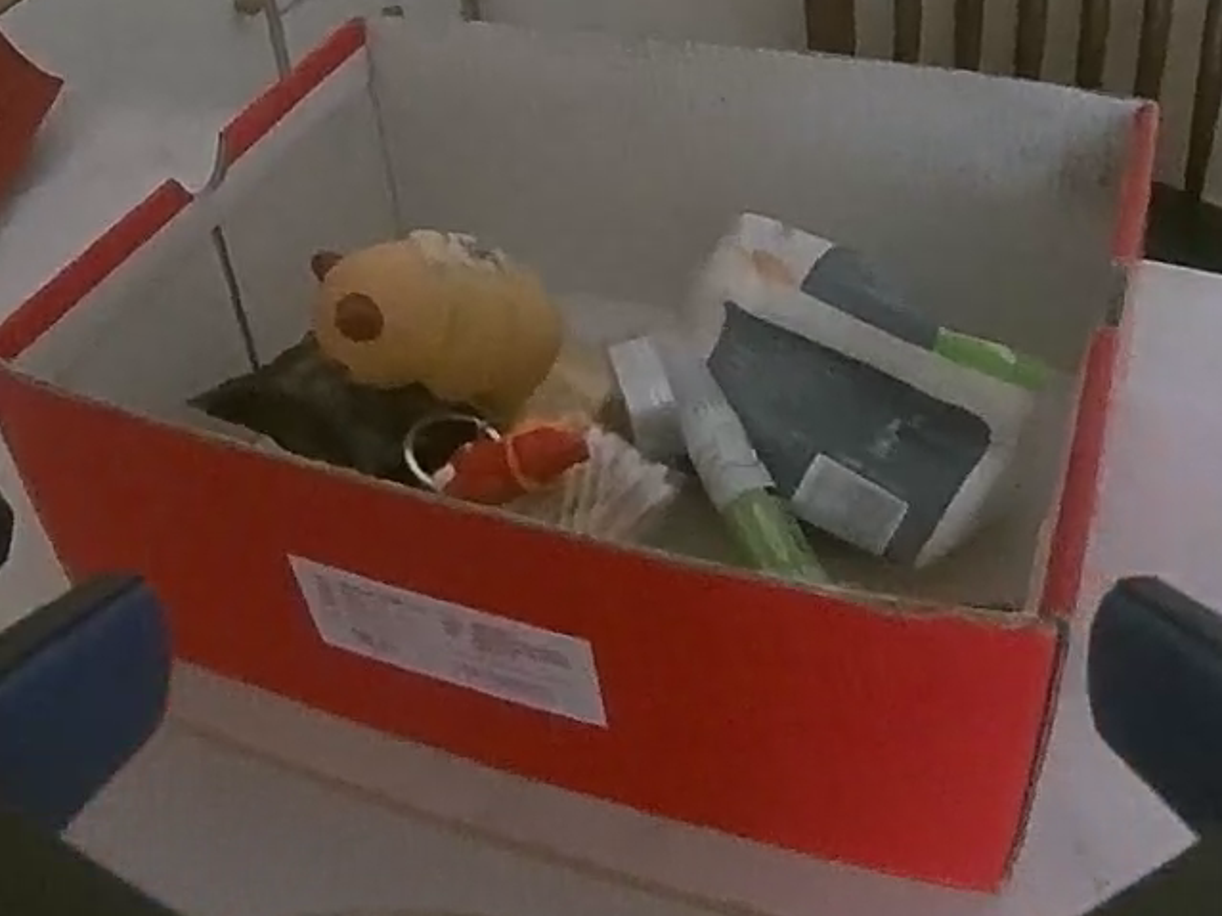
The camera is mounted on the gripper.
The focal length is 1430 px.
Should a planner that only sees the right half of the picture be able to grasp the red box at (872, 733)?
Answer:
Yes
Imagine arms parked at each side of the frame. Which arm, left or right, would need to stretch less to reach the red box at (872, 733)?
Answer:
Right
